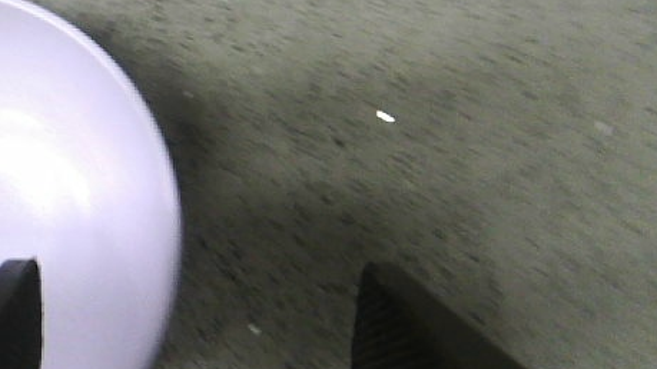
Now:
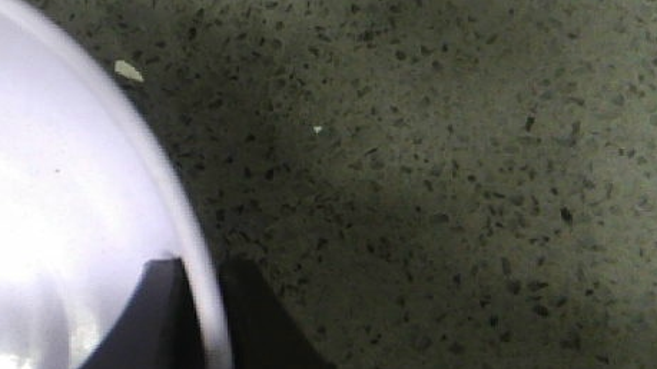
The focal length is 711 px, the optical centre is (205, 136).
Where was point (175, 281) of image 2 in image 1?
on the gripper
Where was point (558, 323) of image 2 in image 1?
[335, 206]
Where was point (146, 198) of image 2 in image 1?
[78, 119]
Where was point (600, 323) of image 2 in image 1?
[360, 205]
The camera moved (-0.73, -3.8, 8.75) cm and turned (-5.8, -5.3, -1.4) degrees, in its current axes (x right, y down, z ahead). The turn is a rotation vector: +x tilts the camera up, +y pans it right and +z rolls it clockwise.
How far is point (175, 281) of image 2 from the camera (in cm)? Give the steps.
Match in image 1: it moves with the camera, so can't triangulate
Depth by eye ≈ 10.6 cm
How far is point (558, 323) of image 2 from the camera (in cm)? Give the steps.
Match in image 1: (335, 206)
Lens distortion: small
Corrected for the turn = (335, 206) rotated by (5.8, 5.3, 1.4) degrees = (403, 138)
Disparity in y = 138 - 323 = -185 px
Pixels from centre = 138 - 136 = 2 px
Depth = (focal length · move down - pixels from centre · move ahead) / disparity = (711 · (-3.8) - 2 · 8.75) / (-185) = (-2701.8 - 17.5) / (-185) = -2719.3 / (-185) = 14.7 cm
